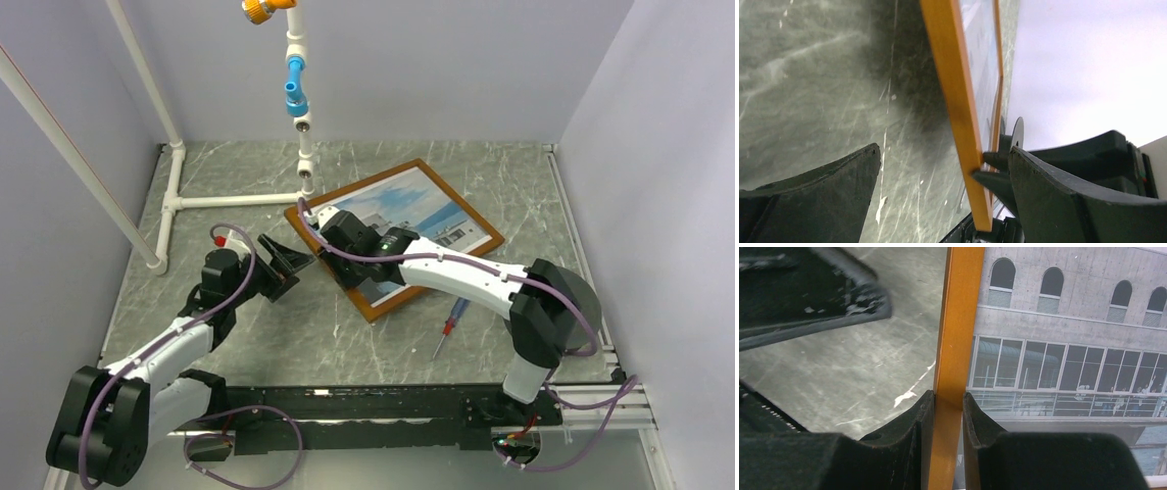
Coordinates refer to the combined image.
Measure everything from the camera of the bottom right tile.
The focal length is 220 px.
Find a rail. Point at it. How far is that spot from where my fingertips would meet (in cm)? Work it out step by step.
Where the fingertips would meet: pixel (948, 394), depth ≈ 14.9 cm
Rail: pixel (958, 323), depth ≈ 13.2 cm
Forward = object depth − fingertip depth = 13.2 − 14.9 = -1.7 cm
Right of the fingertips ≈ 0.7 cm
Down from the fingertips ≈ -4.5 cm
Total distance = √(forward² + right² + down²) = √((-1.7)² + 0.7² + (-4.5)²) = 4.9 cm
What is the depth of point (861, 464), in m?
0.046
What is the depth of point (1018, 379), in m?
0.159
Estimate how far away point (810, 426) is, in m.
0.280
